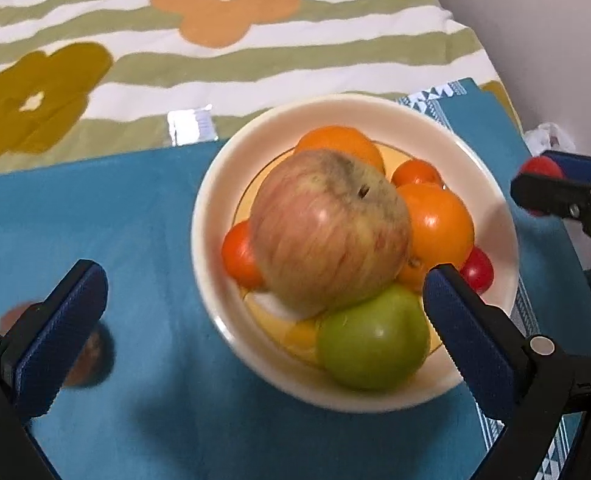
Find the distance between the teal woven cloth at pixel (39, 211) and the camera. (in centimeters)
The depth is 21.8 cm.
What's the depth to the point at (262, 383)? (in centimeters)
Approximately 20.1 cm.
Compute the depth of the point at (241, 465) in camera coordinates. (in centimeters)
Roughly 18.1 cm from the viewpoint.
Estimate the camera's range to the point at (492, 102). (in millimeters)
Roughly 301 mm from the viewpoint.
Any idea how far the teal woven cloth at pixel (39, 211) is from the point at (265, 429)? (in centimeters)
They're about 20.4 cm apart.
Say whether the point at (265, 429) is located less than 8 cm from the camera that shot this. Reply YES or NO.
NO.
